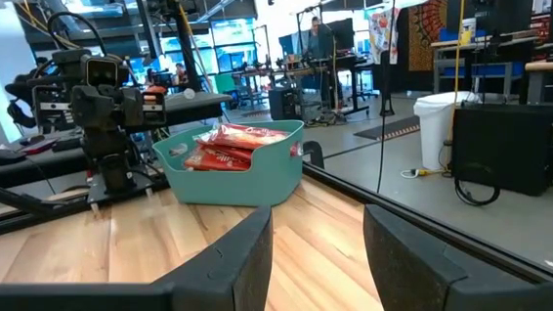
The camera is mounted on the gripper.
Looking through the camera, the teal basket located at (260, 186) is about 537 mm away.
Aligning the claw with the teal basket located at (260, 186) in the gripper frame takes 64 mm to the left and 171 mm down.
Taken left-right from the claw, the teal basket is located 64 mm to the left.
